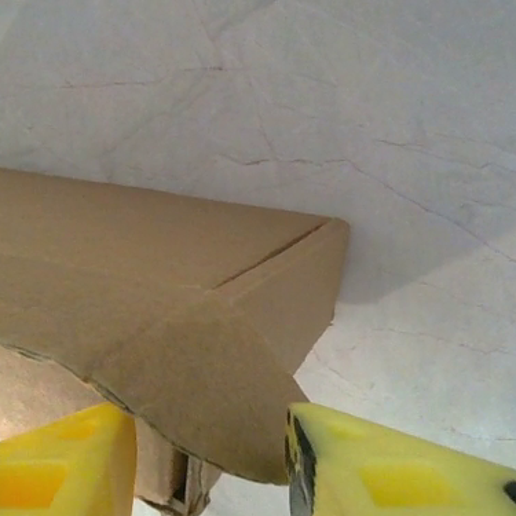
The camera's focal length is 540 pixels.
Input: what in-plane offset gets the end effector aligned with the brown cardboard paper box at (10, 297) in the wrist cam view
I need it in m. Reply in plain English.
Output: The alignment correction needed for the brown cardboard paper box at (10, 297) in the gripper's own frame is 0.045 meters to the left and 0.005 meters up.
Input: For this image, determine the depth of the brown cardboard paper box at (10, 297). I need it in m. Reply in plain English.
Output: The brown cardboard paper box at (10, 297) is at a depth of 0.121 meters.
